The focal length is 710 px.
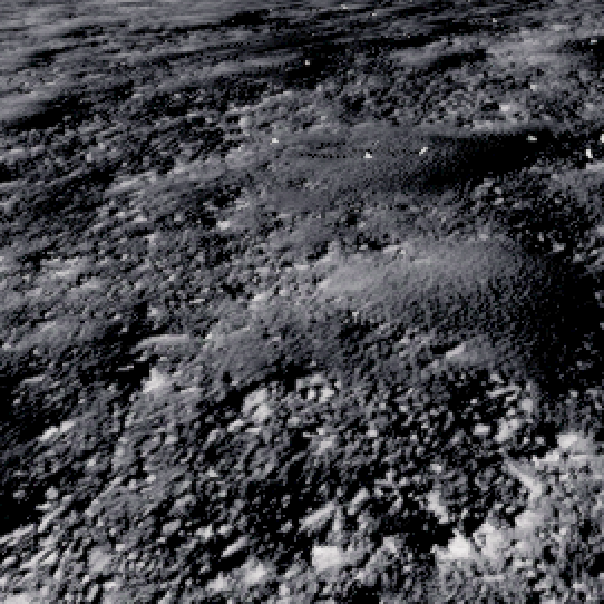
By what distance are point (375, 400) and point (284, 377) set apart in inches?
11.5

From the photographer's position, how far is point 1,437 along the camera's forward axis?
1977 mm

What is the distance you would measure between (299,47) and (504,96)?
264 cm

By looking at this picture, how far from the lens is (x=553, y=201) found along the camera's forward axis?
143 inches

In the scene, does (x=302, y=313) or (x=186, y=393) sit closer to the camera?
(x=186, y=393)

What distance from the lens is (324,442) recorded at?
80.2 inches

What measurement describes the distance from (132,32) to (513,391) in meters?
7.93

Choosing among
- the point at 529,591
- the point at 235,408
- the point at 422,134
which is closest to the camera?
the point at 529,591

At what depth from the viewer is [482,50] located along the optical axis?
259 inches

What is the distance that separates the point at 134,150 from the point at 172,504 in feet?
10.4

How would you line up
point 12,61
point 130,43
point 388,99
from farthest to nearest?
point 130,43
point 12,61
point 388,99

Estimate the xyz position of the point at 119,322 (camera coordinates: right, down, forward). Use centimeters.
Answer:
(-69, 7, 261)

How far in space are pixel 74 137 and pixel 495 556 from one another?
4.08 meters

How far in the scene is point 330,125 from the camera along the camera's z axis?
15.8ft

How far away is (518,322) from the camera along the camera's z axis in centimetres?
267

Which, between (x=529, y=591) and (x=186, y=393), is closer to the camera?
(x=529, y=591)

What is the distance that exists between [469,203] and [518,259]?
0.59 m

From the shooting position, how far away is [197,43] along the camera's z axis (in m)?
8.15

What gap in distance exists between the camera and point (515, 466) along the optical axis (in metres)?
1.99

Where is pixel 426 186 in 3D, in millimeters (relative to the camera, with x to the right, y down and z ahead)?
(568, -543, 3827)

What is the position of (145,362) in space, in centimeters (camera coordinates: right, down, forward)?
(-53, 20, 237)

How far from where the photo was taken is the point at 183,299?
9.06 feet
